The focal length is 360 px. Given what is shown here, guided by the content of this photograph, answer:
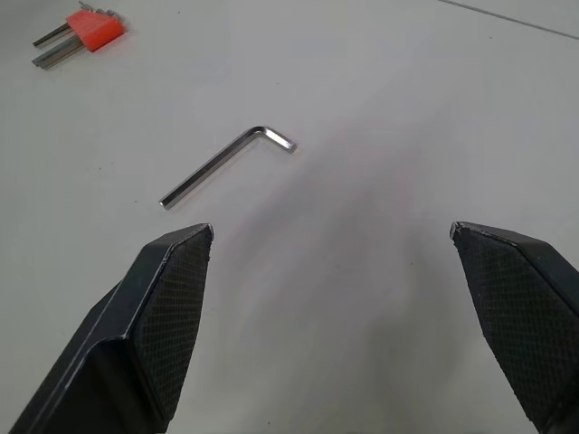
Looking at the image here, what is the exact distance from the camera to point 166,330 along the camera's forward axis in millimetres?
69

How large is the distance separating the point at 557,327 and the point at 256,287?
9.5 centimetres

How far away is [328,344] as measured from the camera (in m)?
0.122

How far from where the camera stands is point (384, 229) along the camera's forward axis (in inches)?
5.77

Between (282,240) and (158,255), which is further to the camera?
(282,240)

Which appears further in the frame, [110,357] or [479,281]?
[479,281]

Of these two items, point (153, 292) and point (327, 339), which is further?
point (327, 339)

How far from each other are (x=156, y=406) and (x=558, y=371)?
0.072 metres

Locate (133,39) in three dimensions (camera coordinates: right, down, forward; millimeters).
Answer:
(-104, -119, 240)

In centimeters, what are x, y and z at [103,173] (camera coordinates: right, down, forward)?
(-9.2, -2.1, 17.8)

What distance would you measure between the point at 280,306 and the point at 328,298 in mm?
18

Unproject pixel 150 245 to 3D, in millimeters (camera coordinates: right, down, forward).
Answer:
(-30, 7, 77)

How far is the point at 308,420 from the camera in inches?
4.17

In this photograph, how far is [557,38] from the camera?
0.657ft

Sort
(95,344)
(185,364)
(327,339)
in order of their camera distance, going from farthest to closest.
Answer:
(327,339)
(185,364)
(95,344)

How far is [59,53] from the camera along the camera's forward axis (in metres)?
0.237

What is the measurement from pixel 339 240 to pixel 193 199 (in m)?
0.070

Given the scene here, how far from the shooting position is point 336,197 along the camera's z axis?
158mm

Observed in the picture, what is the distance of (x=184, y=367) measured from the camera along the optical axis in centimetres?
7.6

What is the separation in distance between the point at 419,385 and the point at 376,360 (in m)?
0.015

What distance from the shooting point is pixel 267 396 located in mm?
109

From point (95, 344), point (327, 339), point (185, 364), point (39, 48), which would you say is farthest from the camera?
point (39, 48)
